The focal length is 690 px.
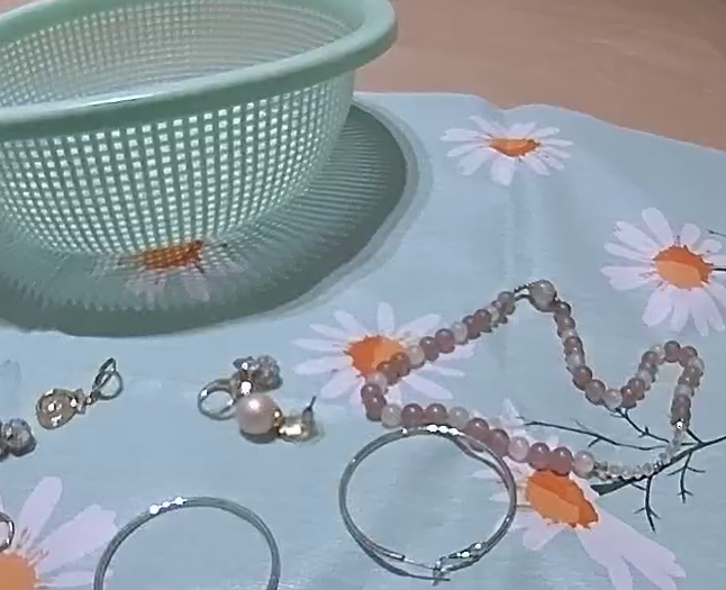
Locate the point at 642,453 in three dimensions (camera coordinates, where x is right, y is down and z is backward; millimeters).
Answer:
(81, 42, -186)

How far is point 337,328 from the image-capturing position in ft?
0.749

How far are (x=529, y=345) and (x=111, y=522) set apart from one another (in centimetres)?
13.9

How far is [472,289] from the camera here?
0.805 feet

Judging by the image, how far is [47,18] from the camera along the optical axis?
1.053 feet

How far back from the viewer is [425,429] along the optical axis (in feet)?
0.626

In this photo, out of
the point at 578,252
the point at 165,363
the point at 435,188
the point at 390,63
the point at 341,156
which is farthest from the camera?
the point at 390,63

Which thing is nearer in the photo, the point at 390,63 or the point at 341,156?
the point at 341,156

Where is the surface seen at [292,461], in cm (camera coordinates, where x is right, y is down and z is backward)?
(-1.9, 4.4, -18.1)

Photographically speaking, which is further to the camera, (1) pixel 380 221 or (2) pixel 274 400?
(1) pixel 380 221

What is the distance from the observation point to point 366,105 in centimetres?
36.1

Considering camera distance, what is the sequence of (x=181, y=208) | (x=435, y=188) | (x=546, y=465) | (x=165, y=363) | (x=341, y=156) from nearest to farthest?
1. (x=546, y=465)
2. (x=165, y=363)
3. (x=181, y=208)
4. (x=435, y=188)
5. (x=341, y=156)

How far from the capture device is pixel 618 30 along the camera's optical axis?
53.2 centimetres

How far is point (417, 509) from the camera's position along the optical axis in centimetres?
16.8

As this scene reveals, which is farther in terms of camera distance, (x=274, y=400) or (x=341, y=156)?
(x=341, y=156)

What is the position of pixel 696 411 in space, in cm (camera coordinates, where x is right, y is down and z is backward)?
(10.5, 3.2, -19.9)

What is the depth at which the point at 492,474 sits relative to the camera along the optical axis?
178 millimetres

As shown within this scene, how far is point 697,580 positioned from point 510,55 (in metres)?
0.376

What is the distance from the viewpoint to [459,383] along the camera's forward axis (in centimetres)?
20.7

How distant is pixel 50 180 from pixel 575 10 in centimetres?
51.7

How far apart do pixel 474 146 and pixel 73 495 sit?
231 mm

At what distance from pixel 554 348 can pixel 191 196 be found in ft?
0.432

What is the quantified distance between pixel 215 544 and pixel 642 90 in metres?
0.390
